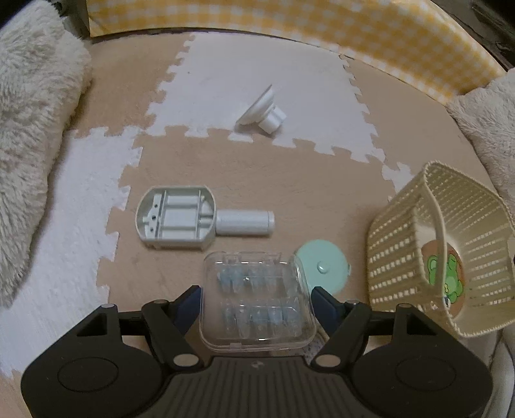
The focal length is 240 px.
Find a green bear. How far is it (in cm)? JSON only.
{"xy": [453, 286], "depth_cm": 20.7}
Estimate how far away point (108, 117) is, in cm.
22.2
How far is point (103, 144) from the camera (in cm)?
20.9
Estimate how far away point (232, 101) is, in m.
0.26
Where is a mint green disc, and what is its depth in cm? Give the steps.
Pixel: (326, 267)
Edges: (315, 239), (335, 294)
Apparent size = sqrt((335 - 315)**2 + (294 - 239)**2) = 59 px
Real size ~ 4.8 cm
Depth = focal length * real size / apparent size = 240 * 4.8 / 59 = 19.5 cm
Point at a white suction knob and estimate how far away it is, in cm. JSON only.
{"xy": [263, 113], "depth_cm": 21.8}
